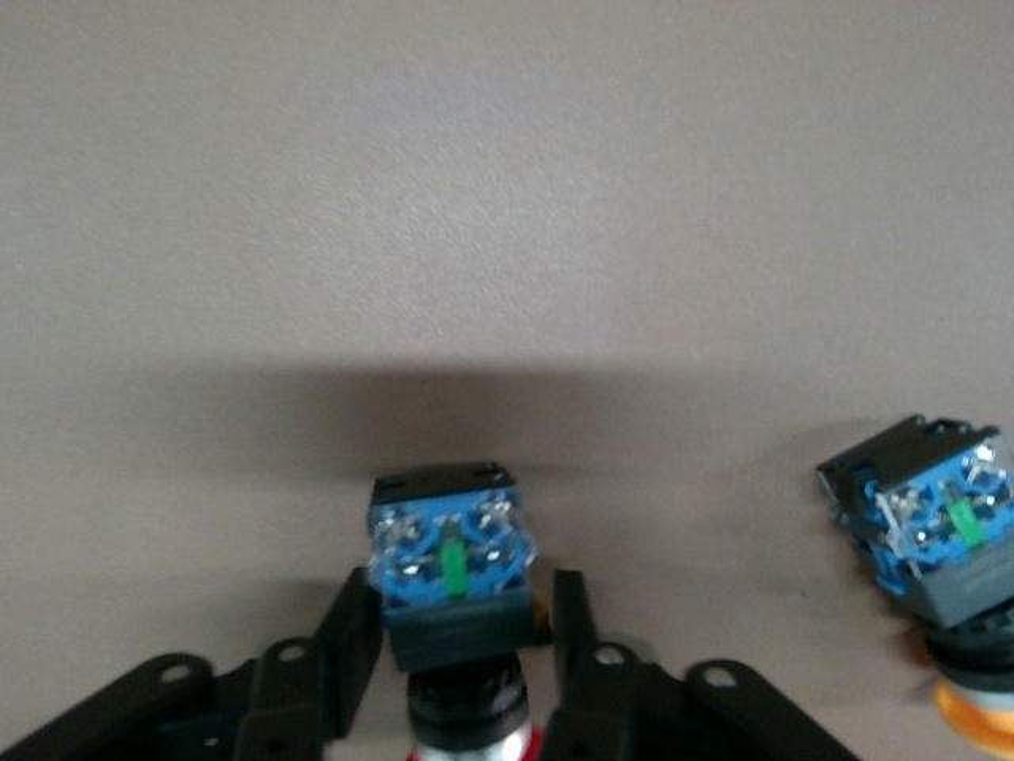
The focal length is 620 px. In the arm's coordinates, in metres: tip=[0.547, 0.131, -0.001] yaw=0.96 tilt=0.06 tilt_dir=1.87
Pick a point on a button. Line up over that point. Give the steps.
Button: pixel (450, 579)
Where the gripper would land: (470, 606)
Gap right in the image ≈ -0.003 m
Gap up in the image ≈ 0.020 m
Image right, in the arm's axes = (cos(yaw), sin(yaw)) = (cos(0.96), sin(0.96)) = (0.574, 0.819)
Image up, in the arm's axes = (-sin(yaw), cos(yaw)) = (-0.819, 0.574)
Move = gap right · image right + gap up · image up = -0.003 · (0.574, 0.819) + 0.020 · (-0.819, 0.574) = (-0.018, 0.009) m
New position = tip + move = (0.547, 0.131) + (-0.018, 0.009) = (0.529, 0.140) m
Length of the move = √((-0.018)² + 0.009²) = 0.02012 m
Lined up before moving (within 0.02 m)? 0.02012 ≥ 0.02, so no
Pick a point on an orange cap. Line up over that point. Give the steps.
Orange cap: pixel (978, 722)
Where the gripper would land: (470, 606)
Gap right in the image ≈ 0.131 m
Gap up in the image ≈ -0.030 m
Image right, in the arm's axes = (cos(yaw), sin(yaw)) = (cos(0.96), sin(0.96)) = (0.574, 0.819)
Image up, in the arm's axes = (-sin(yaw), cos(yaw)) = (-0.819, 0.574)
Move = gap right · image right + gap up · image up = 0.131 · (0.574, 0.819) + (-0.030) · (-0.819, 0.574) = (0.100, 0.090) m
New position = tip + move = (0.547, 0.131) + (0.100, 0.090) = (0.647, 0.221) m
Length of the move = √(0.100² + 0.090²) = 0.135 m
Lined up before moving (within 0.02 m)? 0.135 ≥ 0.02, so no
